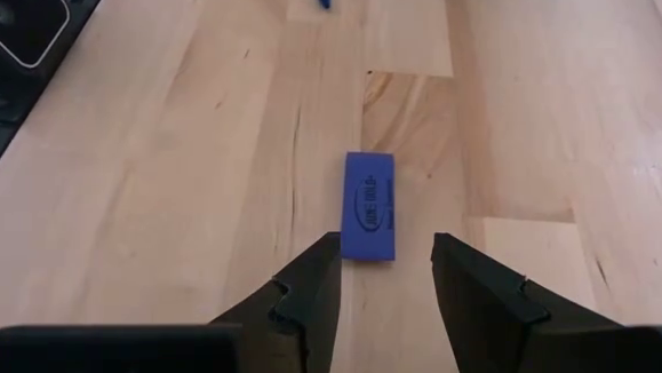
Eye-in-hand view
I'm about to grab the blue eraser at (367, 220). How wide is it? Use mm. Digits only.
19
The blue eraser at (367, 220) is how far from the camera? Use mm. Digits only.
143
